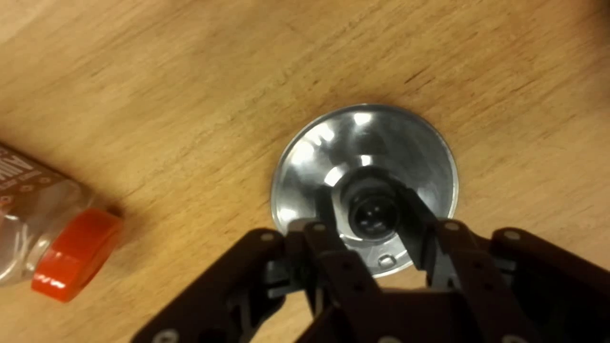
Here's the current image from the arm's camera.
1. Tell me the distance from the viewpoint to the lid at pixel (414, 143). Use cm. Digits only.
17.3
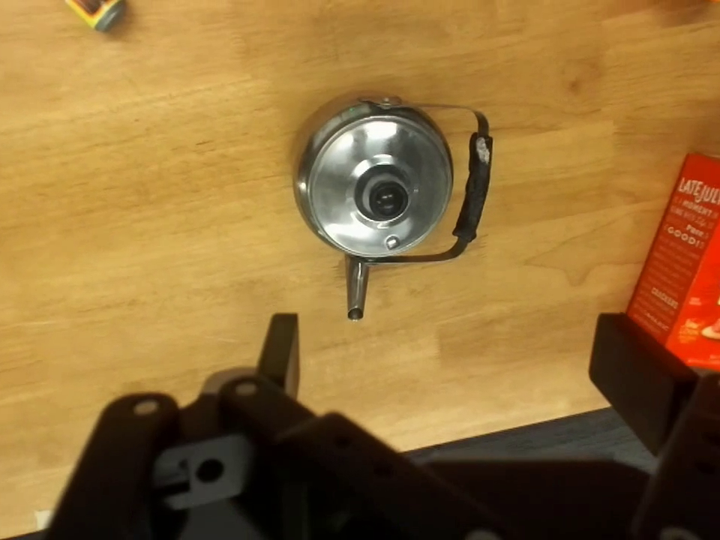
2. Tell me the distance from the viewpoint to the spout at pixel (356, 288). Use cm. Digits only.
42.4
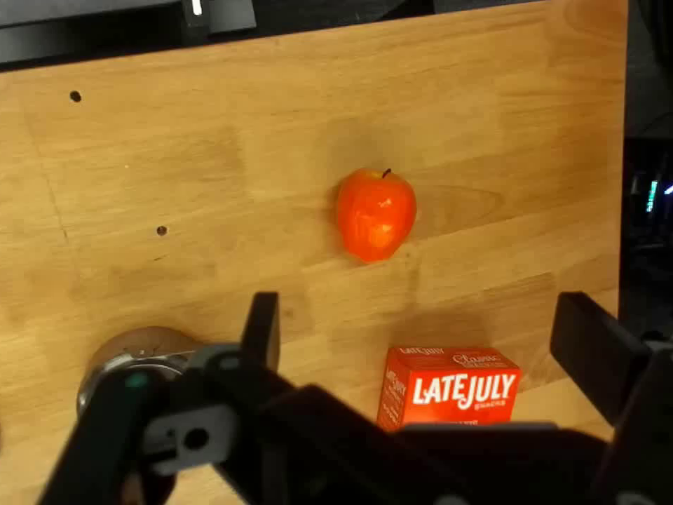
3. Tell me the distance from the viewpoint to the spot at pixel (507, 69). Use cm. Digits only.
53.1
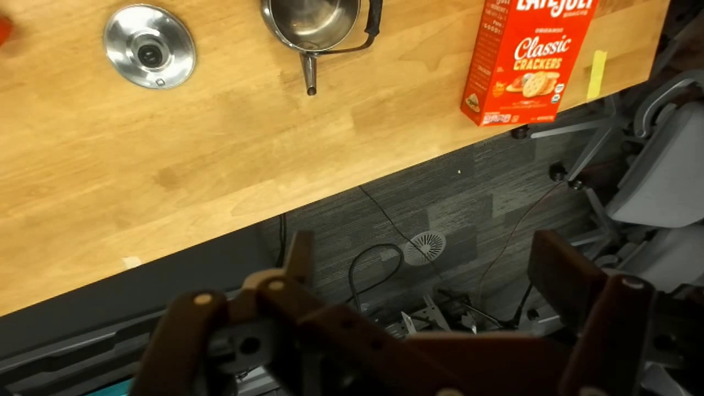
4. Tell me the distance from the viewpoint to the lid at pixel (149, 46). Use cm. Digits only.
44.8
